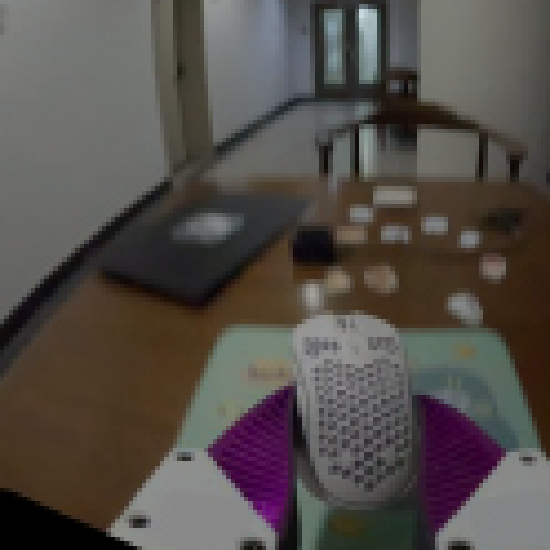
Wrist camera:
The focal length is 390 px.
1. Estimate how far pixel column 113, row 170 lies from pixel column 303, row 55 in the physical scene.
Approx. 5.33m.
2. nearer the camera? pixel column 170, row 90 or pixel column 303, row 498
Pixel column 303, row 498.
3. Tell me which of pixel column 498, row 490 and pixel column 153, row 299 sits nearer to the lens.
Pixel column 498, row 490.
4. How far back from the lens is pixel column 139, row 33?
Approx. 2.34m.
